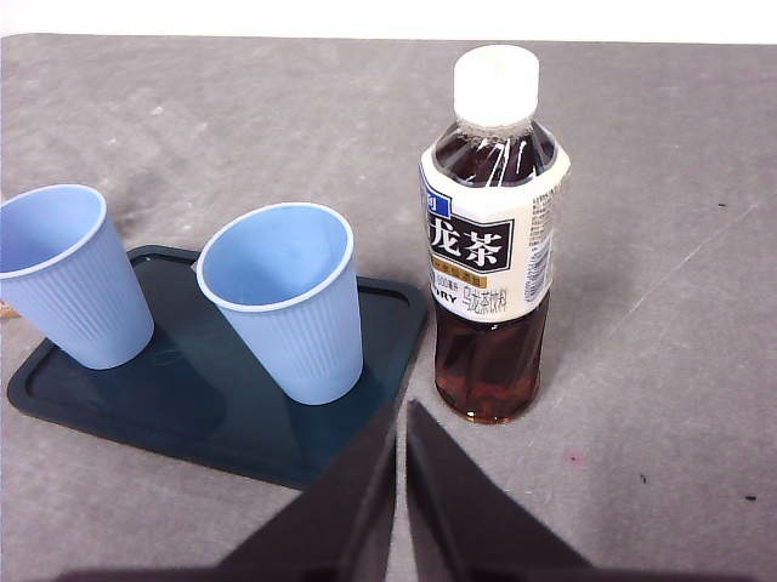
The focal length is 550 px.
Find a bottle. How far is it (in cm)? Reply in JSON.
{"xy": [494, 172], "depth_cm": 20.4}
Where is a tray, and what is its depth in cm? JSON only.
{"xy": [196, 400], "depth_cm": 35.5}
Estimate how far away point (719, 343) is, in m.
0.348
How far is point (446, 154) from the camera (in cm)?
21.6
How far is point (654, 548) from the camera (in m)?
0.274
